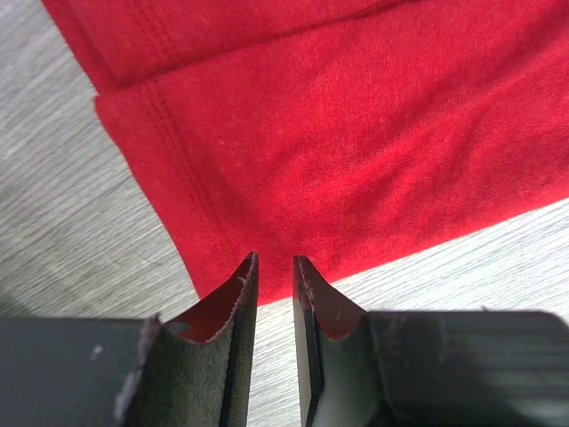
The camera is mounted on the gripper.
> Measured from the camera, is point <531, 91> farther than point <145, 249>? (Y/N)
N
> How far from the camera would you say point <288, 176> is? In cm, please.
15.1 cm
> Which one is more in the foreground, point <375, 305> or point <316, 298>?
point <316, 298>
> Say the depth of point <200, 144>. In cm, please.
14.1 cm
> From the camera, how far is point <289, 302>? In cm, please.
19.2 cm
